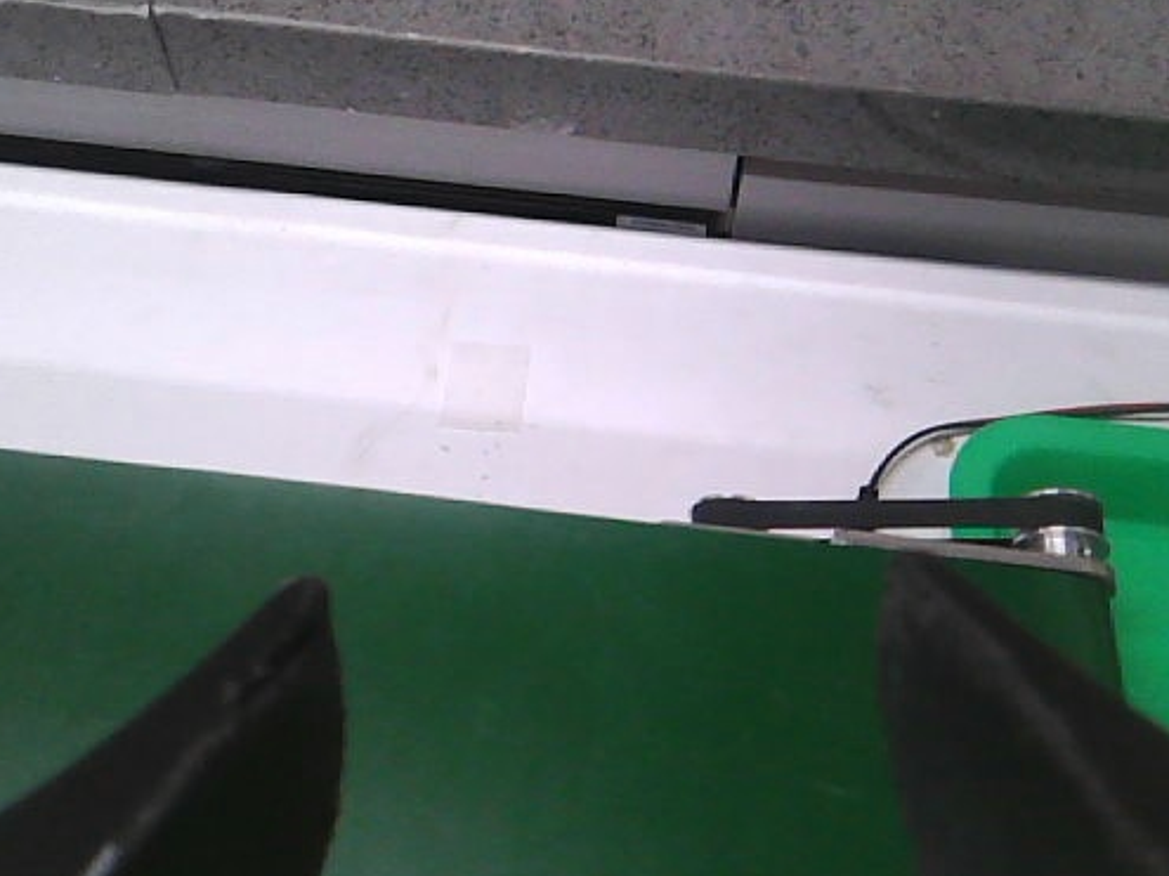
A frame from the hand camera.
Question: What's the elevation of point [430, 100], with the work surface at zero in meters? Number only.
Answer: 0.067

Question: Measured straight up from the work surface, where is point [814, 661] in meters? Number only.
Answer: 0.064

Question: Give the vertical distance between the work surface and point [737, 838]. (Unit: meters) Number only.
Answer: 0.062

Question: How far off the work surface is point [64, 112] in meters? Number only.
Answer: 0.023

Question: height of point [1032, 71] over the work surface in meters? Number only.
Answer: 0.093

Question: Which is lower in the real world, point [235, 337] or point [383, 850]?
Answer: point [235, 337]

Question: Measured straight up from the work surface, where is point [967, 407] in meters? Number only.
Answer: 0.000

